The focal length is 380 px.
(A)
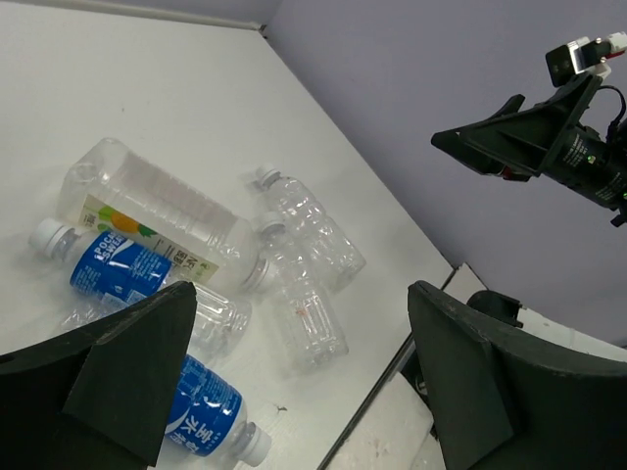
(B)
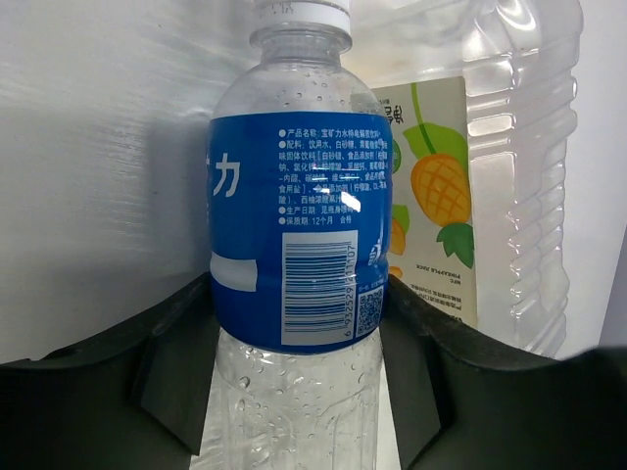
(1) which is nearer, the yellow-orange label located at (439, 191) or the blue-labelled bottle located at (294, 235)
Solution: The blue-labelled bottle.
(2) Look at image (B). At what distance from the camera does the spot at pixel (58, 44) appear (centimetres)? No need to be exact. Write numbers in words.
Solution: Eleven centimetres.
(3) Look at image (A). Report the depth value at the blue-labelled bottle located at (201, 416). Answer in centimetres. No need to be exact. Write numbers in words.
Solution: Thirty-one centimetres.
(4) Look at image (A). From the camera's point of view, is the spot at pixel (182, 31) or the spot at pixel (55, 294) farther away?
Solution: The spot at pixel (182, 31).
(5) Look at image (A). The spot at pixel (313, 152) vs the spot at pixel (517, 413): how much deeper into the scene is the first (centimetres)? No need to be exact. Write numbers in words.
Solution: Sixty-seven centimetres.
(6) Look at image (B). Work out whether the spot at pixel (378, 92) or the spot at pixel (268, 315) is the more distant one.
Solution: The spot at pixel (378, 92).
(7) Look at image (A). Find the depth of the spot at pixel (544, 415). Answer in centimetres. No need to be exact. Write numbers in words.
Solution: Six centimetres.
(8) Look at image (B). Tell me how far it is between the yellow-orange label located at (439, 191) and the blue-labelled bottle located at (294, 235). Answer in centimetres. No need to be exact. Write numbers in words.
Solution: Six centimetres.
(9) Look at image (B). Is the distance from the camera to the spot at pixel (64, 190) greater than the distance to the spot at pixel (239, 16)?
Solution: No.
